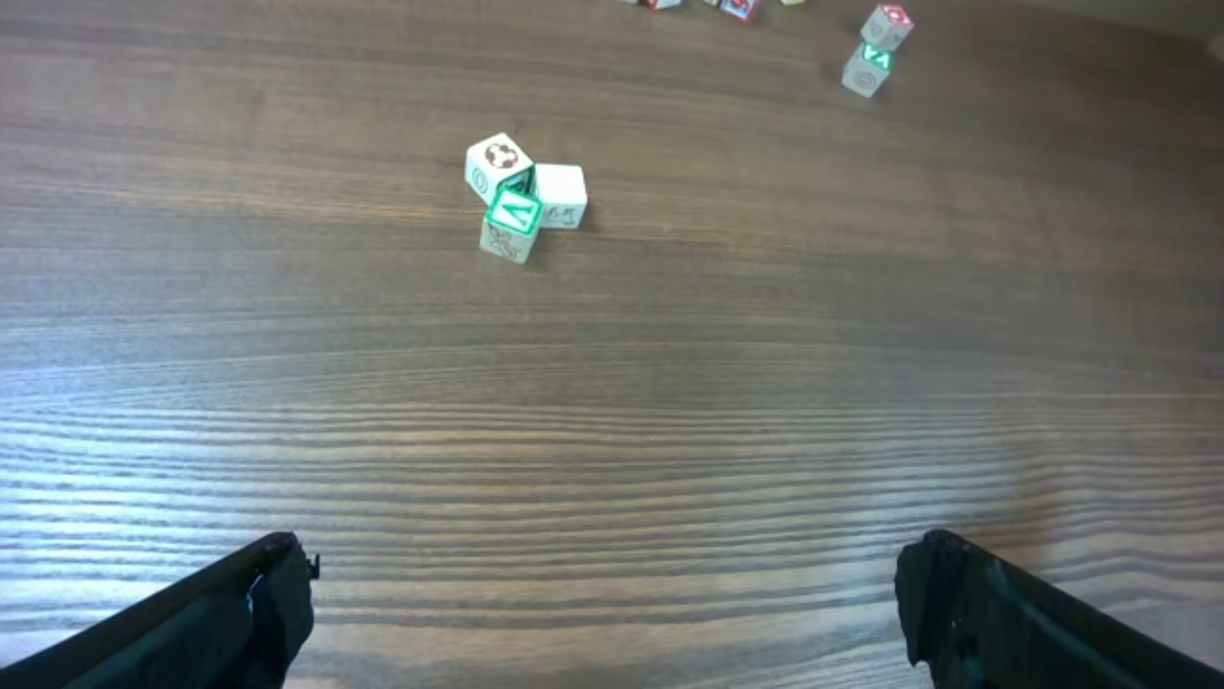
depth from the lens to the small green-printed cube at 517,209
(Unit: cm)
Roughly 37.2 cm
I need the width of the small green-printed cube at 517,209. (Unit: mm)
Roughly 33 mm
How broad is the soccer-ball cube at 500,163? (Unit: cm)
Roughly 4.1 cm
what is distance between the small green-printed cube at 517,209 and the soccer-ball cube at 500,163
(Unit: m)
Roughly 0.036 m
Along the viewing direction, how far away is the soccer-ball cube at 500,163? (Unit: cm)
Roughly 38.4 cm
